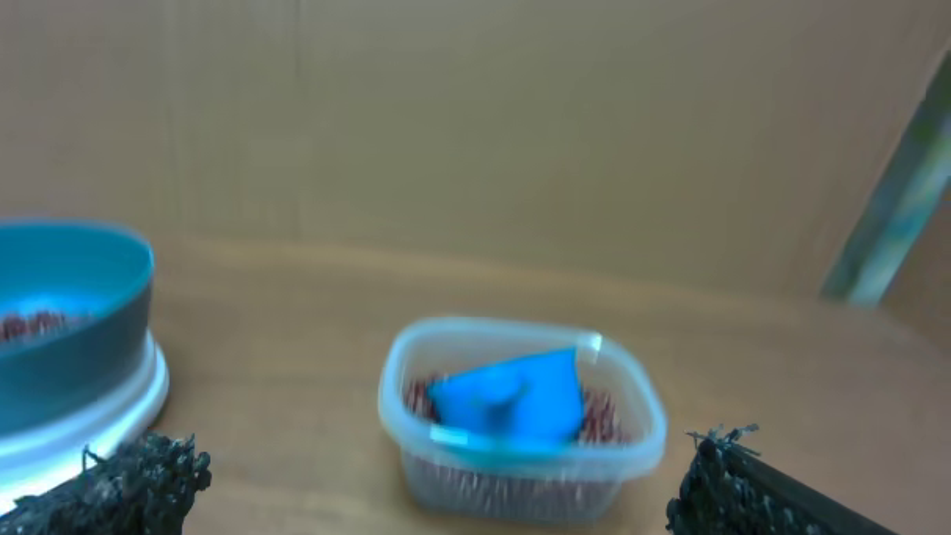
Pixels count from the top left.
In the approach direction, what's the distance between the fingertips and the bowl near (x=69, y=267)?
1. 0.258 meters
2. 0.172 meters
1

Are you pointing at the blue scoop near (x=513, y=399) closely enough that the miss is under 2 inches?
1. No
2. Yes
1

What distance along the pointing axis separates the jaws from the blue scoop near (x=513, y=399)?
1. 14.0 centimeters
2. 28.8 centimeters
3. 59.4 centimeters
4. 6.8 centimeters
1

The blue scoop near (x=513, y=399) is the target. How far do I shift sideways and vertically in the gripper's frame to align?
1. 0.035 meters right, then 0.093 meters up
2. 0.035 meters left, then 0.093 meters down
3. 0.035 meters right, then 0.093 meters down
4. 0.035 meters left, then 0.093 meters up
3

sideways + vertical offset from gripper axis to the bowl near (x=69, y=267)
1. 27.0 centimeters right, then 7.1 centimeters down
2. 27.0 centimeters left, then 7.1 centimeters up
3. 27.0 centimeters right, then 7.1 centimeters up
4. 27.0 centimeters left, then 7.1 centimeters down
4

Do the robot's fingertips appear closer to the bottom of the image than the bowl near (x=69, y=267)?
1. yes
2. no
1

